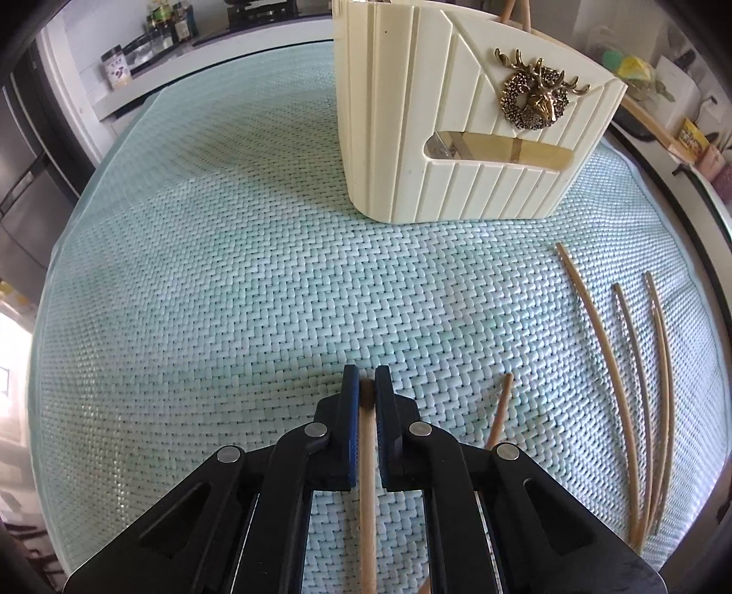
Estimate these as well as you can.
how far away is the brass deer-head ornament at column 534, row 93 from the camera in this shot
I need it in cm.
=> ~8.1 cm.
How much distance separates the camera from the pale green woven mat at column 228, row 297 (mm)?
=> ~146 mm.
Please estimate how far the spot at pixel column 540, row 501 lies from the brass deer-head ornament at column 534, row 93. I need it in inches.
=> ~5.9 in.
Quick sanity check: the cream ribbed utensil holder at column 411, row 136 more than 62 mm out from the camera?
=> Yes.
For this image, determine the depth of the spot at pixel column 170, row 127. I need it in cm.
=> ~24.6 cm.
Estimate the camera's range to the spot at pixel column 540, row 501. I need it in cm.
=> ~4.9 cm.
